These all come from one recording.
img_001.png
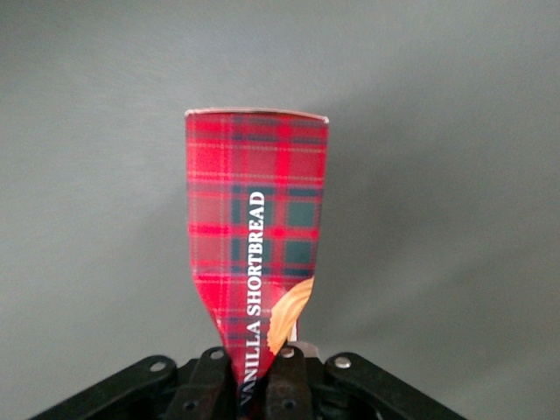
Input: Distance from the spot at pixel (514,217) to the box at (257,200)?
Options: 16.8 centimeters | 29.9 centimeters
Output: 29.9 centimeters
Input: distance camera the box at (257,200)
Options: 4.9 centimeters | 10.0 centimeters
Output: 10.0 centimeters
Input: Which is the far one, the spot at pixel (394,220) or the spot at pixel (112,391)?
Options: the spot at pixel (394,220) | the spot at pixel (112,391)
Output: the spot at pixel (394,220)
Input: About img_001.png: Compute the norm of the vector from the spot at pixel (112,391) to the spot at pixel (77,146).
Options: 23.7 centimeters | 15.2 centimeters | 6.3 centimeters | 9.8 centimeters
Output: 23.7 centimeters
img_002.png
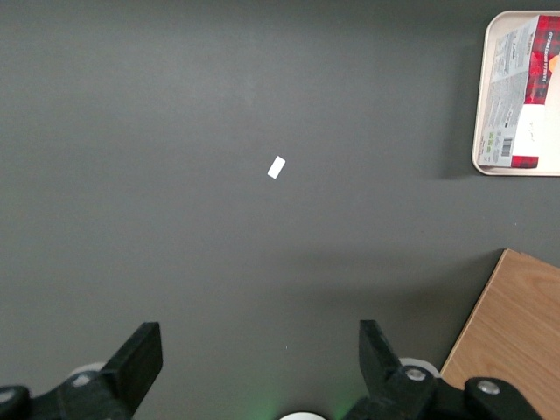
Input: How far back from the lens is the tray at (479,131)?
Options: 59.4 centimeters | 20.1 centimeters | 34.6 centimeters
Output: 59.4 centimeters
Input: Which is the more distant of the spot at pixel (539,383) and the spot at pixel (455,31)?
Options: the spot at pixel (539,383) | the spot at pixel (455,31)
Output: the spot at pixel (455,31)
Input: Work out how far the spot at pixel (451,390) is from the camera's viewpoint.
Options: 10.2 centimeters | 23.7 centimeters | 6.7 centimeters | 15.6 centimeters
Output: 10.2 centimeters
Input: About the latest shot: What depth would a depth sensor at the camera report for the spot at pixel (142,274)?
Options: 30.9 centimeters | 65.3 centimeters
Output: 65.3 centimeters
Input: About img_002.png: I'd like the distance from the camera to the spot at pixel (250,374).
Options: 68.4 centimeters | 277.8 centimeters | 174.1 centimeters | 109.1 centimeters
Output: 68.4 centimeters
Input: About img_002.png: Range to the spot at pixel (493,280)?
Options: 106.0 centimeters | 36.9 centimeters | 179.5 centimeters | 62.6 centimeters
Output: 62.6 centimeters
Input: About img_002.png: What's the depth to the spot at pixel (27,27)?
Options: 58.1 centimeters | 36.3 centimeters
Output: 58.1 centimeters
